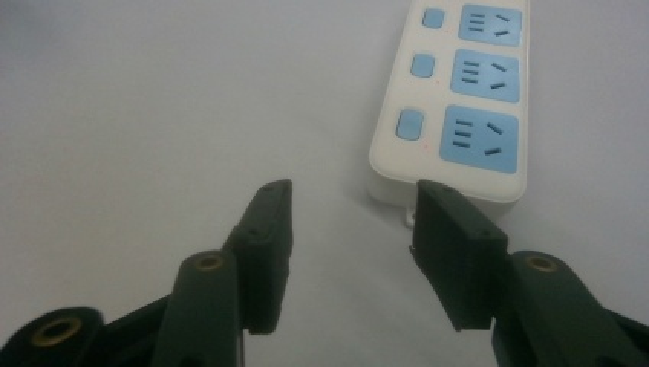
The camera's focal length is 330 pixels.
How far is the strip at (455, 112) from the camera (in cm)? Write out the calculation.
True size ≈ 7.2 cm
Edges: (380, 111), (526, 114)
Size in pixels = √((526 - 380)² + (114 - 111)²) = 146 px
Depth = focal length · true size / size in pixels = 330 · 7.2 / 146 = 16.3 cm
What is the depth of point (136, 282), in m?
0.162
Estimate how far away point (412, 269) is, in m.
0.159
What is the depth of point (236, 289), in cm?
6.2
